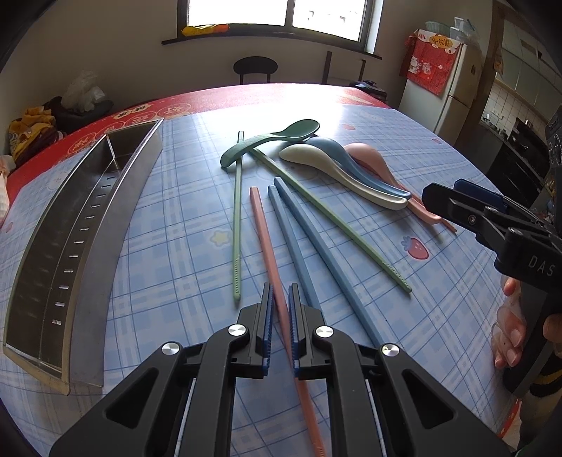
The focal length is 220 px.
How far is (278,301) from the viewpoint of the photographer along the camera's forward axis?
0.13 meters

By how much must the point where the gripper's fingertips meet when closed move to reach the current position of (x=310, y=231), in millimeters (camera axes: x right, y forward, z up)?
(24, 30, 37)

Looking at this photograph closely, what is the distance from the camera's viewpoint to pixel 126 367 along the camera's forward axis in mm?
87

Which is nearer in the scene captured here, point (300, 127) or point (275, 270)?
point (275, 270)

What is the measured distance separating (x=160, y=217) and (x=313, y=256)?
12.8 cm

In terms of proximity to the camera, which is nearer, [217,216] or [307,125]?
[217,216]

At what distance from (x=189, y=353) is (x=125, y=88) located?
1.31m

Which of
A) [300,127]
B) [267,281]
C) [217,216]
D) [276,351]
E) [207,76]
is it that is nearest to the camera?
[276,351]

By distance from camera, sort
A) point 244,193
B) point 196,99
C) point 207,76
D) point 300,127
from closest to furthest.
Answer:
point 244,193 < point 300,127 < point 196,99 < point 207,76

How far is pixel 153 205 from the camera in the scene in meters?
0.17

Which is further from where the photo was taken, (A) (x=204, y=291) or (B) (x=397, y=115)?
(B) (x=397, y=115)

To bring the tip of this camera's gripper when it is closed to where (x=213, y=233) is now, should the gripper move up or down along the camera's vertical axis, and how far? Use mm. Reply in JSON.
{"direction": "up", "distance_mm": 35}

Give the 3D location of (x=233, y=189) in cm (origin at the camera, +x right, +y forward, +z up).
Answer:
(-4.2, 19.1, 4.1)

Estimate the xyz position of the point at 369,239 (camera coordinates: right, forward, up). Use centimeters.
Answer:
(7.4, 16.7, -0.5)

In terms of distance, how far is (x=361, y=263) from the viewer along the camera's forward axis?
151 millimetres

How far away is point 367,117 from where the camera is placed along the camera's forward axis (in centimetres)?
38.1

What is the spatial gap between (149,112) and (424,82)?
1839 mm

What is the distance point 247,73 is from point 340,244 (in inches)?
47.95

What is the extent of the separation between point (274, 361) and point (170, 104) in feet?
1.63

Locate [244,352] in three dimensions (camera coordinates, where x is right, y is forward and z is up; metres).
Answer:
(-0.013, 0.071, -0.044)

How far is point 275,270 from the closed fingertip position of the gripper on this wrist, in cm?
1.4

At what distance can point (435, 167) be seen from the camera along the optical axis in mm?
279

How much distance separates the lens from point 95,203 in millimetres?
167

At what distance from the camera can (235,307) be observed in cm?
12.3

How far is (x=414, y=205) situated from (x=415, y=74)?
72.19 inches

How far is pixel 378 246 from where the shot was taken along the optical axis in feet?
0.53

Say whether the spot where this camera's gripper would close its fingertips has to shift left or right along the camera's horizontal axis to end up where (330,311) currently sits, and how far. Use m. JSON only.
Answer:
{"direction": "right", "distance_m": 0.032}
